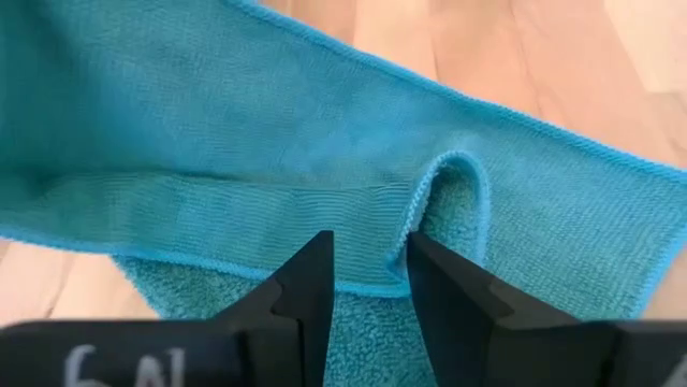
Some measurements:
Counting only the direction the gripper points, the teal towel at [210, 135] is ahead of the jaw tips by 0.06 metres.
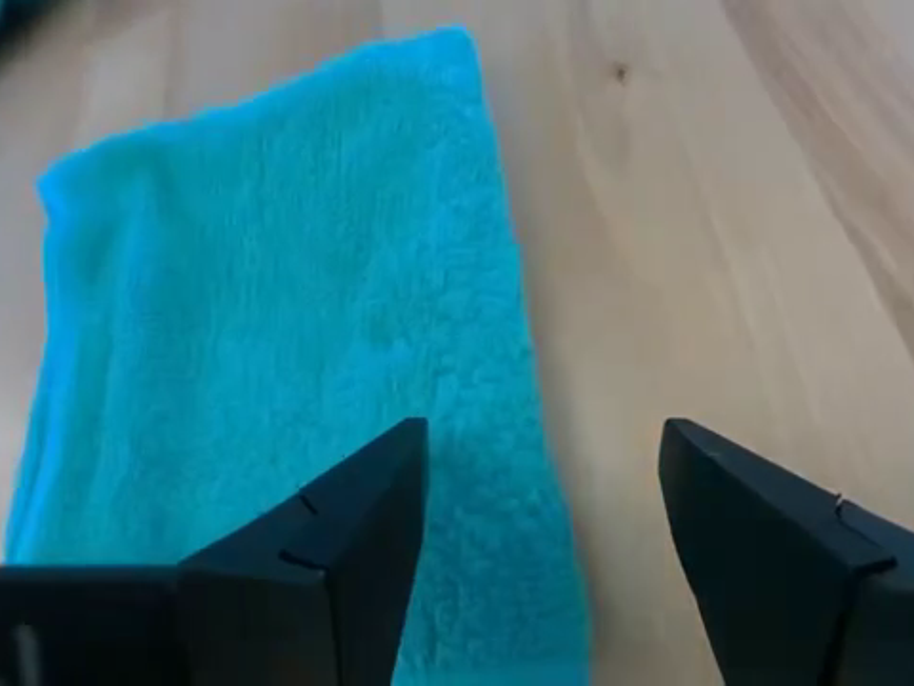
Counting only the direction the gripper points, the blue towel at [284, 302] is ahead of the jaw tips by 0.06 metres.
